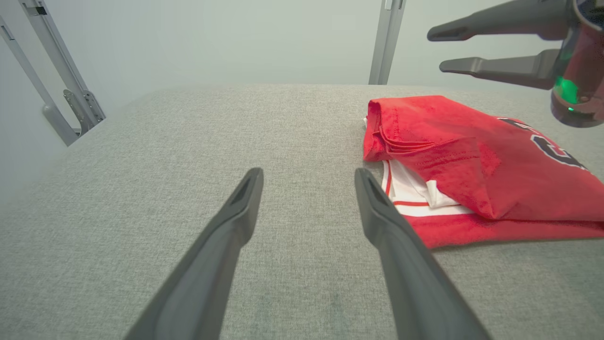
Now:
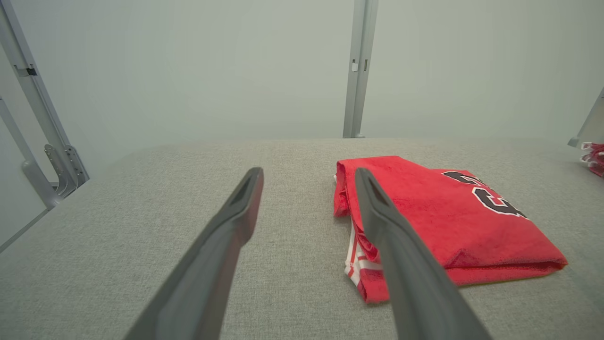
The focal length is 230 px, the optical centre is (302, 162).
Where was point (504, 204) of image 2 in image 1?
[566, 155]
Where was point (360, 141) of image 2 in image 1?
[392, 87]
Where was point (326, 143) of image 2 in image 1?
[353, 87]
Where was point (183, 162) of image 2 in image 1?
[198, 102]
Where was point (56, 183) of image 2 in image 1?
[79, 129]
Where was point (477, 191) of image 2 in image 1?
[536, 139]
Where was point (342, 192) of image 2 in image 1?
[376, 133]
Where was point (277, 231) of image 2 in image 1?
[300, 172]
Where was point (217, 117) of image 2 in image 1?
[234, 62]
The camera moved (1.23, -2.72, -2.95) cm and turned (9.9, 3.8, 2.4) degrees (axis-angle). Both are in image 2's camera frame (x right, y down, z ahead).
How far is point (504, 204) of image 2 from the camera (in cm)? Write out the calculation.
Match in image 1: (566, 155)
Lens distortion: too large to triangulate
Depth by eye ≈ 25.3 cm
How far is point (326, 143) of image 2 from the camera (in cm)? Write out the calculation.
Match in image 1: (353, 87)
Lens distortion: small
Corrected for the turn = (353, 87) rotated by (-9.9, -3.8, -2.4) degrees = (333, 128)
Parallax in y = 128 − 143 = -15 px
Pixels from centre = 128 − 162 = -34 px
Depth = (focal length × move down − pixels from centre × move ahead) ÷ parallax = (230 × (-2.72) − (-34) × (-2.95)) ÷ (-15) = (-625.6 − 100.3) ÷ (-15) = -725.9 ÷ (-15) = 48.4 cm
